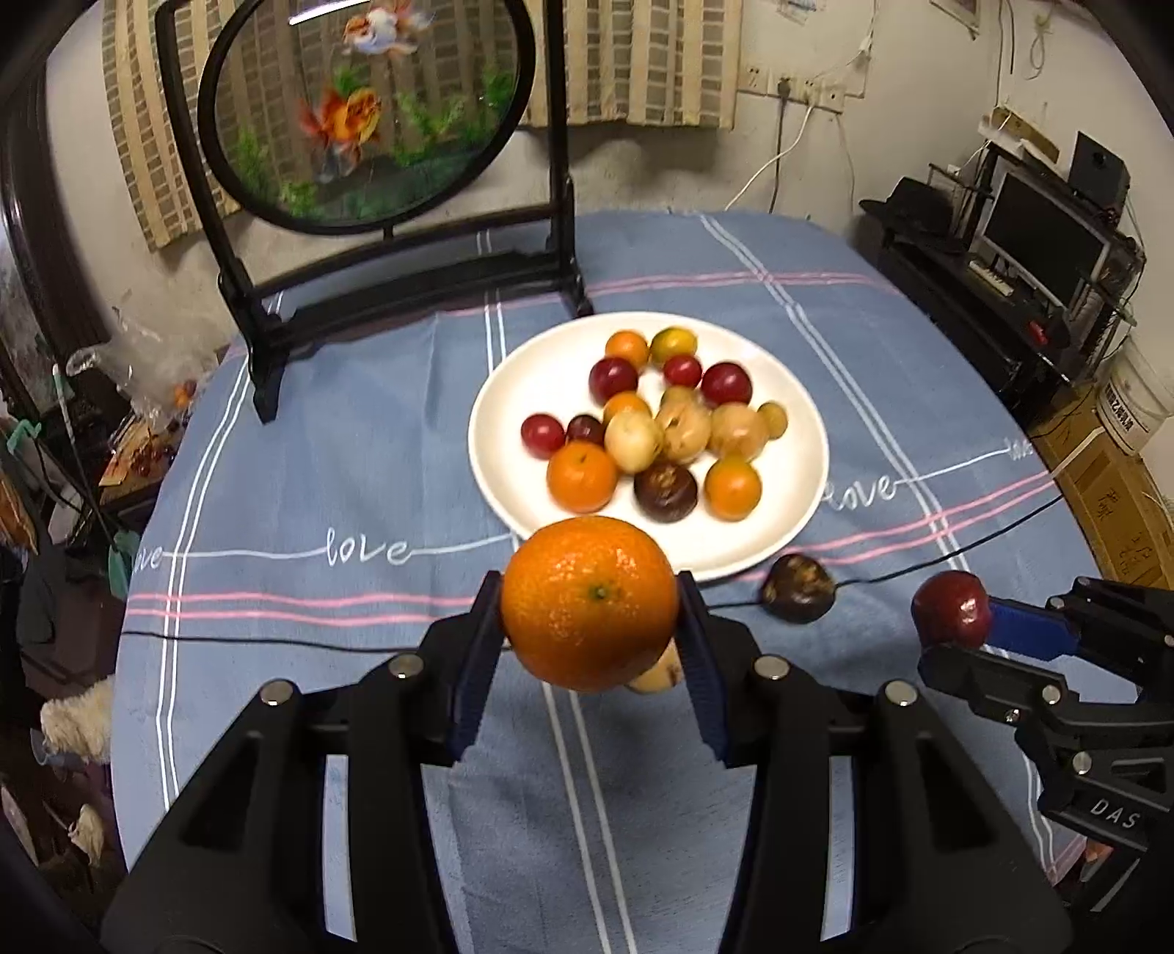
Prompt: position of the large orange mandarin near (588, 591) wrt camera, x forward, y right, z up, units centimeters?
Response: 9.6, 0.1, -2.8

